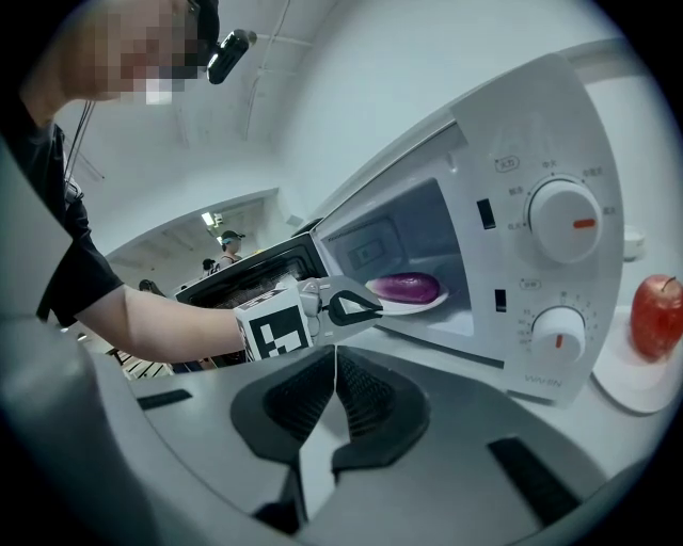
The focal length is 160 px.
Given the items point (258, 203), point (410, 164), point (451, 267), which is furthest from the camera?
point (258, 203)

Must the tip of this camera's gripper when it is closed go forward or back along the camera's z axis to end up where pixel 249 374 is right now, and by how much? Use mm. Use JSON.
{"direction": "back", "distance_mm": 43}

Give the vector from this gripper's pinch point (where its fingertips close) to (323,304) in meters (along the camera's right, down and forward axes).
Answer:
(-0.012, -0.007, 0.102)

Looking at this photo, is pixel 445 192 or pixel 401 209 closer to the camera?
pixel 445 192

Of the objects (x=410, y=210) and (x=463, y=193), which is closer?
(x=463, y=193)

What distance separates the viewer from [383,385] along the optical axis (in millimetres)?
63

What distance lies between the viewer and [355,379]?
0.082 metres

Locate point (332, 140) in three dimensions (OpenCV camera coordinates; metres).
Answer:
(-0.061, -1.314, 1.380)

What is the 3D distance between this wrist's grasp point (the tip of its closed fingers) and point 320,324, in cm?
9.6

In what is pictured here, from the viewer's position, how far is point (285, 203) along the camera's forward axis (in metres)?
2.424

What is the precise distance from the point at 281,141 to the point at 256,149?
1.610 feet

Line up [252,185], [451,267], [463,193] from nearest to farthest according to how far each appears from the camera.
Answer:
1. [463,193]
2. [451,267]
3. [252,185]

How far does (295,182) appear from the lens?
230.6 centimetres

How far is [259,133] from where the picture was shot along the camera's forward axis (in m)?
2.086

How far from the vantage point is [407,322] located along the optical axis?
0.784 ft

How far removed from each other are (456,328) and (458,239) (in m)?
0.120

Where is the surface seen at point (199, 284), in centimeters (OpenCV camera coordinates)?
(-30.8, 3.3, 29.1)

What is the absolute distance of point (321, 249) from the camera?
37.5cm

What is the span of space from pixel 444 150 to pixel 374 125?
4.558ft

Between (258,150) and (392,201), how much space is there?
10.207 ft

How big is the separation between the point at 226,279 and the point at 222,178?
100.62 inches

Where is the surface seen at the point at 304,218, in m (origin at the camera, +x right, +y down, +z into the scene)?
(-0.548, -0.835, 2.520)

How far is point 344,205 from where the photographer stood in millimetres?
238

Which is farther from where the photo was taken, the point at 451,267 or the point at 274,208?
the point at 274,208

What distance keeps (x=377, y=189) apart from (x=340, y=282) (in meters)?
0.128

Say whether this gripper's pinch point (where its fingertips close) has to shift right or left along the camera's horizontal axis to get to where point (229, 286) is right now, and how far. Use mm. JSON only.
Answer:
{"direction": "left", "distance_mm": 235}

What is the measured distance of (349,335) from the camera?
0.220 metres
